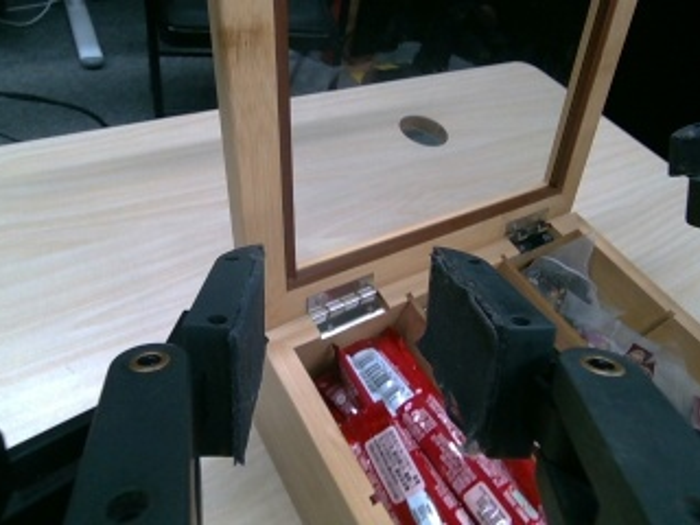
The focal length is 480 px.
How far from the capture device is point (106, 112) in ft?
4.33

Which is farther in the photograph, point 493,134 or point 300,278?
point 493,134

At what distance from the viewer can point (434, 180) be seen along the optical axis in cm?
24.8

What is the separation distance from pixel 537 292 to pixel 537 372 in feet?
0.66

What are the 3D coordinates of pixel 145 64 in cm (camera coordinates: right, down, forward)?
(-67.7, -65.7, 150.6)

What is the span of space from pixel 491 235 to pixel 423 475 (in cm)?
14.3

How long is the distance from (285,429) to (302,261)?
0.08 m

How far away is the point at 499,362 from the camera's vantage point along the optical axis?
0.08m

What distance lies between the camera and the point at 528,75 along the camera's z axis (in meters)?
0.27

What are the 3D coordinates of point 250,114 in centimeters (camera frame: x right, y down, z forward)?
(-3.4, -5.1, 15.9)

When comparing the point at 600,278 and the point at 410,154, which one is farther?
the point at 600,278

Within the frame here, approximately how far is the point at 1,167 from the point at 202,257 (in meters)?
0.17

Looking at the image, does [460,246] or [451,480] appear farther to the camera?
[460,246]

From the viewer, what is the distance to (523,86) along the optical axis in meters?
0.27

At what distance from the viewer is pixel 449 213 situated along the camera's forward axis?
26.1 cm

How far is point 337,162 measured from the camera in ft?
0.68

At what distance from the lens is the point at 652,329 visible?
0.946ft
